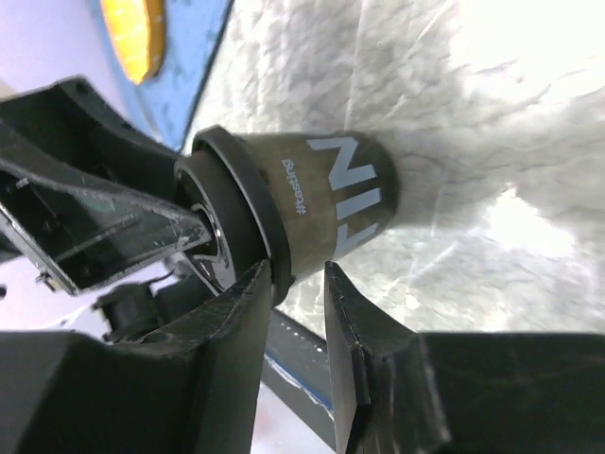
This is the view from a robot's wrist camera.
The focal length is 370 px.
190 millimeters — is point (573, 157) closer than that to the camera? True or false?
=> True
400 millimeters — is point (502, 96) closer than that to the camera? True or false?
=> True
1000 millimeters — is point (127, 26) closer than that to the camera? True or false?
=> True
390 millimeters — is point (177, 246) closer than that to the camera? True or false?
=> True
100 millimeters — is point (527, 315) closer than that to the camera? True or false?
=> False
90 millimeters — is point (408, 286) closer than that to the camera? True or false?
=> False
